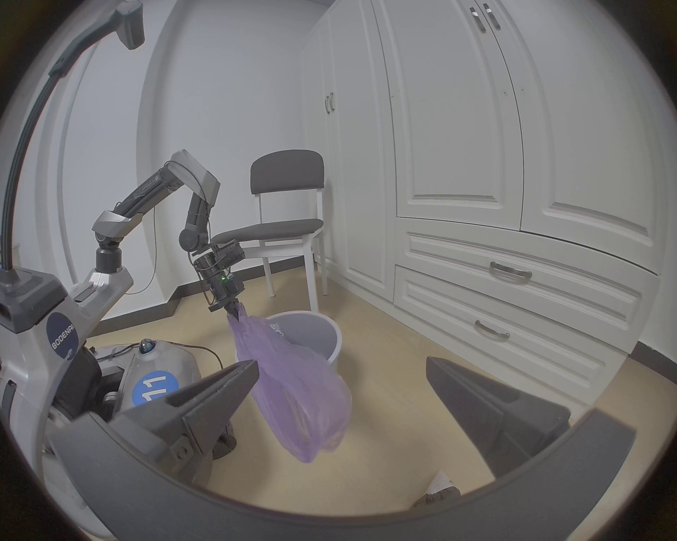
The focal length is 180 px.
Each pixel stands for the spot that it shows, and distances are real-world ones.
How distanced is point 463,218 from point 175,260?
1626mm

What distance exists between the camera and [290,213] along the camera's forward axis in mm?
1291

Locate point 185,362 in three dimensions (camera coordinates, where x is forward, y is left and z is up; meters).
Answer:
(0.291, 0.324, -0.193)

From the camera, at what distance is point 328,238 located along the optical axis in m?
1.125

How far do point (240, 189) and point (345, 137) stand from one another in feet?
2.549

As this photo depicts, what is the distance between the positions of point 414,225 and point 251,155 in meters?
1.142

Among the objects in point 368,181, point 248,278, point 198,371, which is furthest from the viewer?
point 248,278

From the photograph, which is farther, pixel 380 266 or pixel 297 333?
pixel 380 266

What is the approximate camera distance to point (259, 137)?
100.3 centimetres

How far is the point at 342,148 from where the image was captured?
2.550 feet

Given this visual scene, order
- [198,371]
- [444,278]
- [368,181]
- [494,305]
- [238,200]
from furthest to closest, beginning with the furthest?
[238,200] > [368,181] > [444,278] > [494,305] > [198,371]

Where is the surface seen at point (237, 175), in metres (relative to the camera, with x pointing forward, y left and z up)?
(1.039, 0.678, 0.639)

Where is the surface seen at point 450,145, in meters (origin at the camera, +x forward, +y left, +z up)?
(0.393, -0.308, 0.347)

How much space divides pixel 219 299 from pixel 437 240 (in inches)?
24.78

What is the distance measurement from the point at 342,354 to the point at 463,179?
0.673m

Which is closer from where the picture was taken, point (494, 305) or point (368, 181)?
point (494, 305)

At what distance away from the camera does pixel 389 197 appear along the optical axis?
0.637 metres

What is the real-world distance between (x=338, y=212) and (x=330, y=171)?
22.9 cm

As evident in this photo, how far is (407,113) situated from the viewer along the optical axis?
454 mm

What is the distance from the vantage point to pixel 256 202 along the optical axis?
2.881ft

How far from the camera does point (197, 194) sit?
0.337 m

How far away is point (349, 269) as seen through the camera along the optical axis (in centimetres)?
100.8

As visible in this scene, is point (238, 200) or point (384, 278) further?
point (238, 200)
